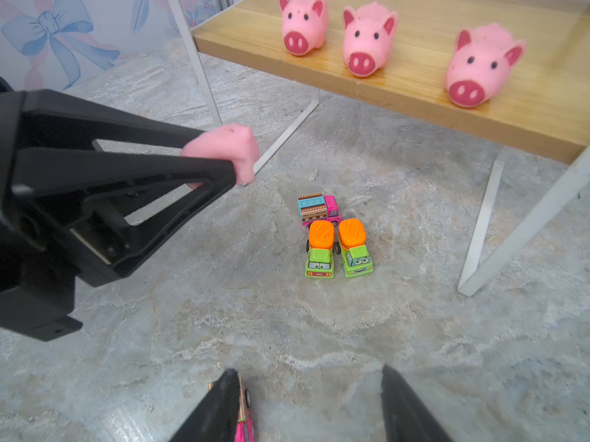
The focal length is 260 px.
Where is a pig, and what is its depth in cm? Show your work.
Location: (487, 49)
Endpoints: (455, 51), (506, 81)
Span in the image = sqrt((506 - 455)^2 + (81 - 51)^2) = 59 px
Physical span: about 3.0 cm
Depth = focal length * physical span / span in the image = 260 * 3.0 / 59 = 13.2 cm
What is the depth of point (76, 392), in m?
0.229
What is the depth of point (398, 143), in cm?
38.3
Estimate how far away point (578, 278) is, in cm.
26.6
